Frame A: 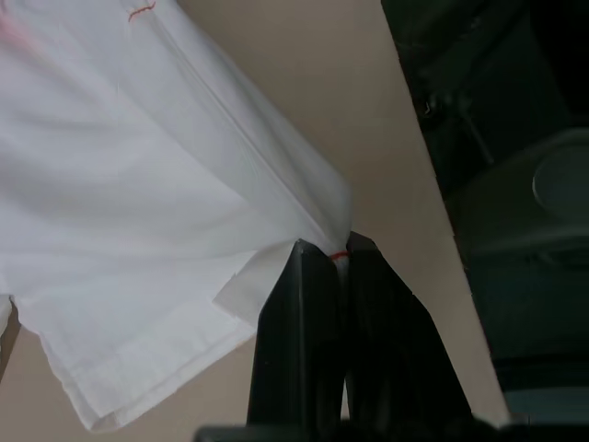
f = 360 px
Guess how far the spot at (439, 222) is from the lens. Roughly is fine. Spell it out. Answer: one hundred sixty-four millimetres
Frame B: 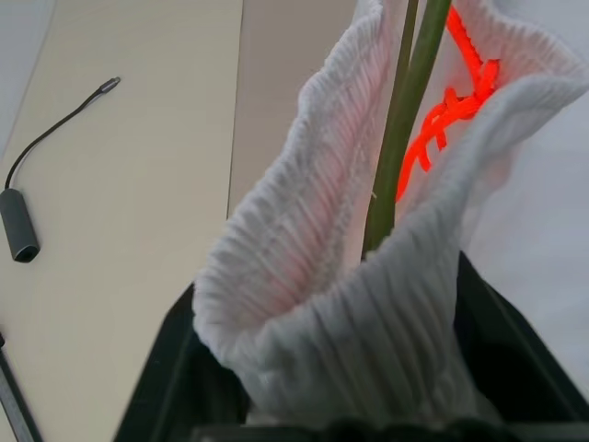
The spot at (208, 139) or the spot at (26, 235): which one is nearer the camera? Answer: the spot at (208, 139)
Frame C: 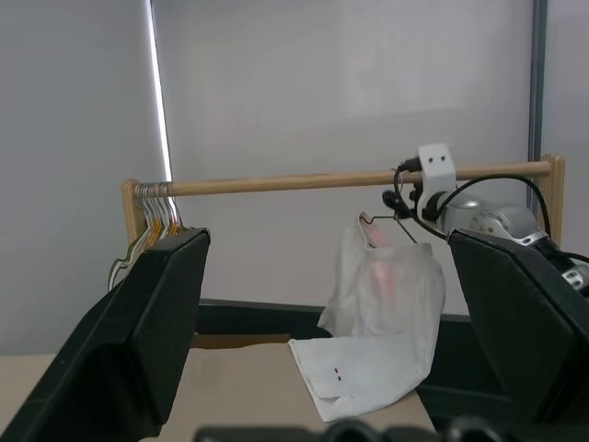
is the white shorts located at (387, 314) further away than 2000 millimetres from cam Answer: no
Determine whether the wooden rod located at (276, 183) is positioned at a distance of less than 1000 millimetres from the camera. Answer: yes
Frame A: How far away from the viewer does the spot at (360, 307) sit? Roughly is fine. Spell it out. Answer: sixty-seven millimetres
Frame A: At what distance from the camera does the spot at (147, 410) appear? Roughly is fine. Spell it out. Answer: one hundred seventy-eight millimetres
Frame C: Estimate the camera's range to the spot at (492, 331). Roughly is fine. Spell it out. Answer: eighty-four millimetres
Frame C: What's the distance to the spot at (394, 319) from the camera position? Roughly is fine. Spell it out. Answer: six hundred forty-four millimetres
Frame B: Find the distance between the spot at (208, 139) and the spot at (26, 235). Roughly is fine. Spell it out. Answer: two hundred sixty-seven millimetres
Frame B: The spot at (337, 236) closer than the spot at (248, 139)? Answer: yes
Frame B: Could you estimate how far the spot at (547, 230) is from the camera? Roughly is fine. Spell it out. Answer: one hundred seventy-three millimetres
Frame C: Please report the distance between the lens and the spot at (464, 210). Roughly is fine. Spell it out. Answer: four hundred thirteen millimetres
